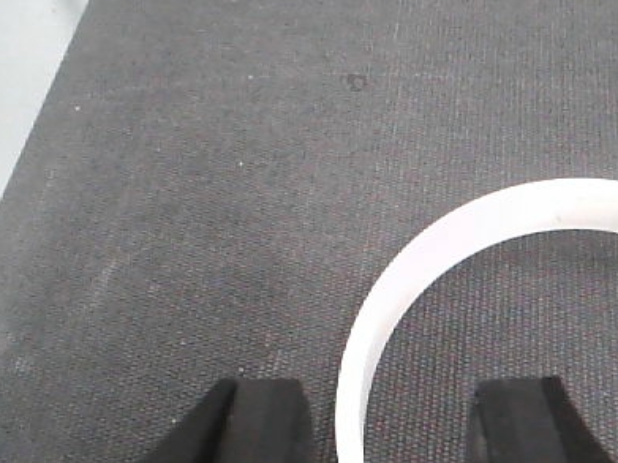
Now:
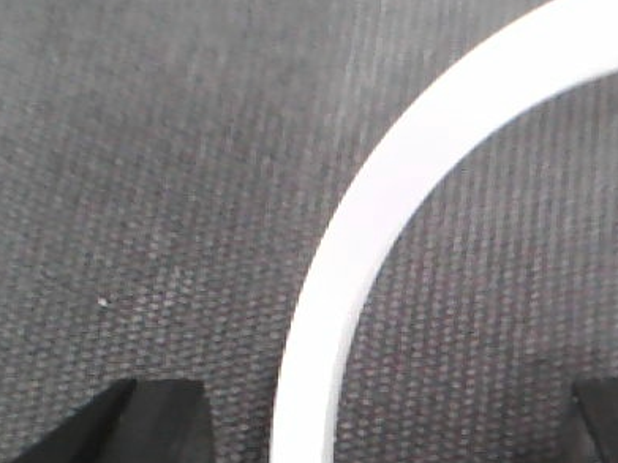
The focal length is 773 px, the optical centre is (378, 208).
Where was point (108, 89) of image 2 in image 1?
[240, 262]
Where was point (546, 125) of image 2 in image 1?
[470, 270]
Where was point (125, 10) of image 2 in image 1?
[248, 222]
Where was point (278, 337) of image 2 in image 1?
[334, 377]
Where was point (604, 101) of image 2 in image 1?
[500, 255]
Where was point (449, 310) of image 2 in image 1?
[422, 365]
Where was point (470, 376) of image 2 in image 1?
[434, 398]
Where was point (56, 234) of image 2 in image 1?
[216, 336]
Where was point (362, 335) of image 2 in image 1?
[377, 379]
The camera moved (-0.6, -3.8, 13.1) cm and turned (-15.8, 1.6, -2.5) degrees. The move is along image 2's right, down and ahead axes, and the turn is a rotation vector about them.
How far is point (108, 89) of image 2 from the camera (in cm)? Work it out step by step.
Same point in image 1: (240, 262)
Lens distortion: small
Without the rotation = (240, 262) rotated by (15.8, -1.6, 2.5) degrees = (217, 39)
Shift in x = 217 − 108 = 109 px
Pixels from centre = 217 − 378 = -161 px
Depth = (focal length × move right − pixels from centre × move ahead) / shift = (773 × (-0.6) − (-161) × 13.1) / 109 = (-463.8 − (-2109.1)) / 109 = 1645.3 / 109 = 15.1 cm
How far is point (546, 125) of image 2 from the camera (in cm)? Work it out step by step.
Same point in image 1: (470, 270)
Lens distortion: small
Without the rotation = (470, 270) rotated by (15.8, -1.6, 2.5) degrees = (451, 59)
Shift in x = 451 − 546 = -95 px
Pixels from centre = 451 − 378 = 73 px
Depth = (focal length × move right − pixels from centre × move ahead) / shift = (773 × (-0.6) − 73 × 13.1) / (-95) = (-463.8 − 956.3) / (-95) = -1420.1 / (-95) = 14.9 cm
